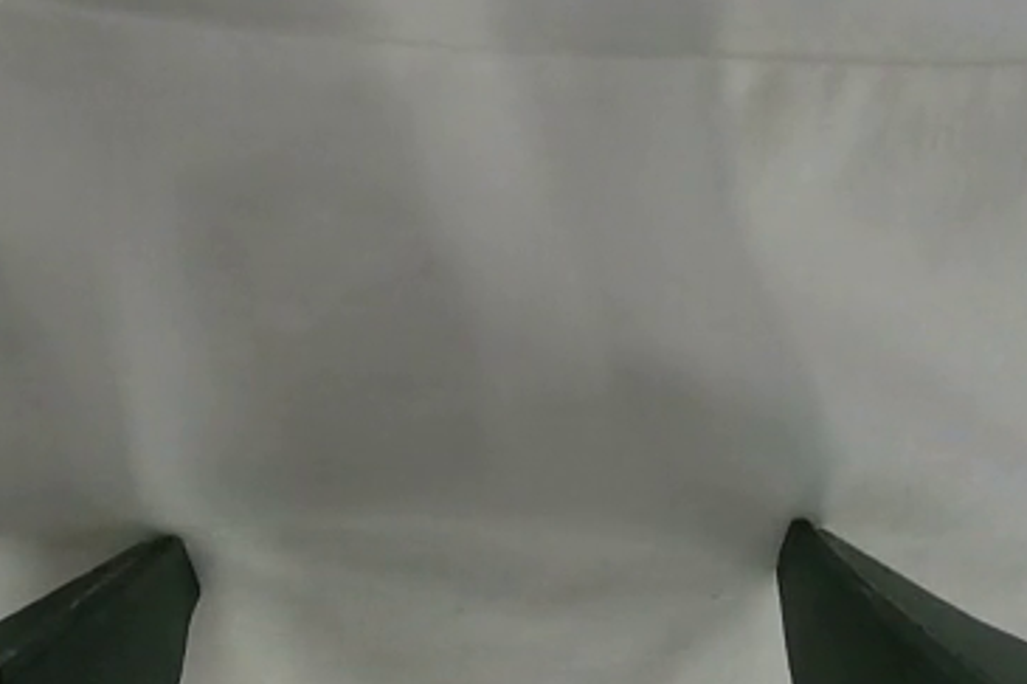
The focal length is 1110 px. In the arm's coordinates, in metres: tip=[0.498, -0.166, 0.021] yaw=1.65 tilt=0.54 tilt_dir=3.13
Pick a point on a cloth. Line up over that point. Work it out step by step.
Cloth: pixel (454, 181)
Spot straight below the gripper: (476, 542)
Offset right in the image ≈ -0.003 m
Offset up in the image ≈ 0.050 m
Image right, in the arm's axes = (cos(yaw), sin(yaw)) = (cos(1.65), sin(1.65)) = (-0.079, 0.997)
Image up, in the arm's axes = (-sin(yaw), cos(yaw)) = (-0.997, -0.079)
Move = offset right · image right + offset up · image up = -0.003 · (-0.079, 0.997) + 0.050 · (-0.997, -0.079) = (-0.050, -0.007) m
Target = tip + move = (0.498, -0.166) + (-0.050, -0.007) = (0.448, -0.173) m
Length of the move = √((-0.050)² + (-0.007)²) = 0.050 m
Lined up to begin with (within 0.02 m)? 0.050 ≥ 0.02, so no
